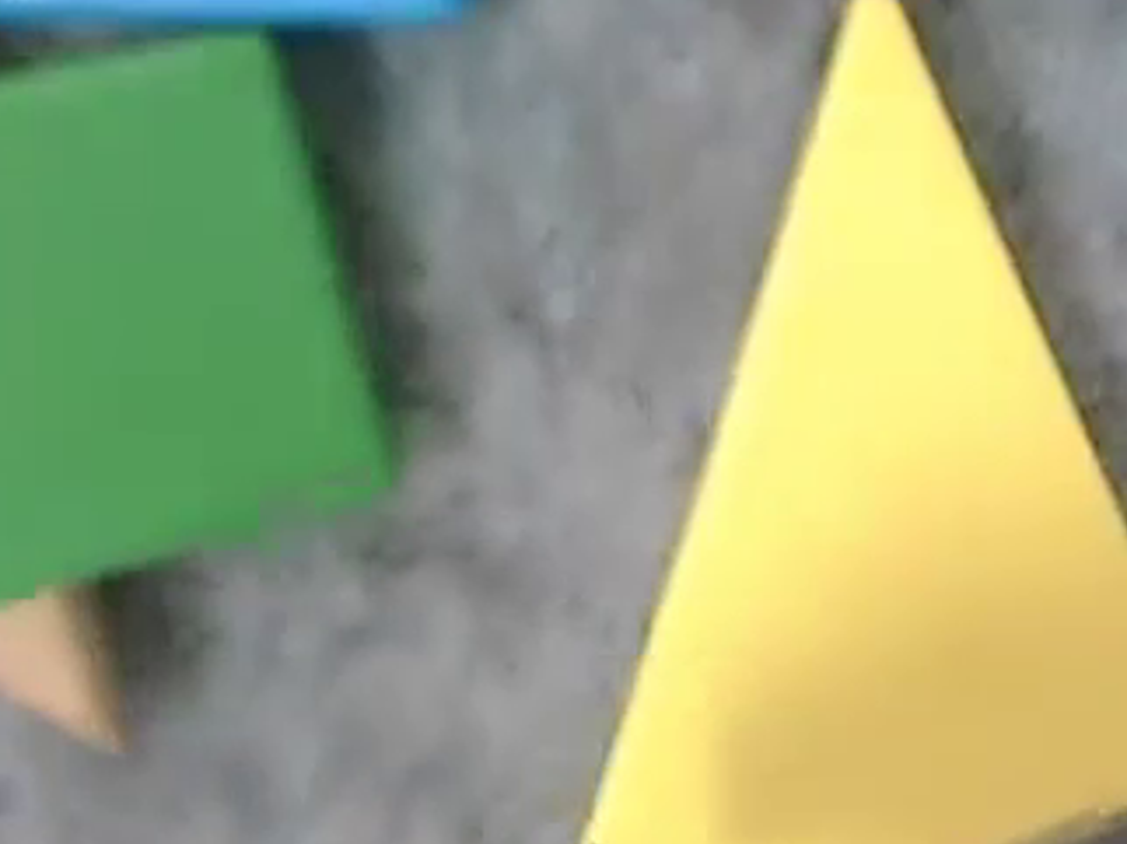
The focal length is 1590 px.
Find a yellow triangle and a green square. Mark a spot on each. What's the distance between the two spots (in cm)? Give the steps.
Yellow triangle: at (911, 674), depth ≈ 13.8 cm
Green square: at (71, 285), depth ≈ 11.6 cm
Gap in the image plane ≈ 7.0 cm
Depth gap = 13.8 − 11.6 = 2.2 cm
Straight-line distance = √(gap in the image plane² + depth gap²) = √(7.0² + 2.2²) = 7.3 cm
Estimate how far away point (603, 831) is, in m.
0.146
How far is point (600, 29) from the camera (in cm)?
11.8
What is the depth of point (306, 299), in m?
0.120
